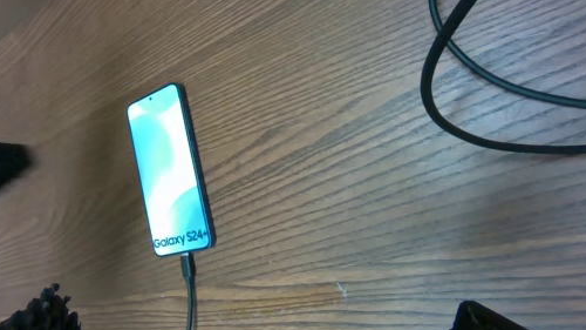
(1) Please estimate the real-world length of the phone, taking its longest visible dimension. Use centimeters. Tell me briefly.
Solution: Around 15.7cm, longest side.
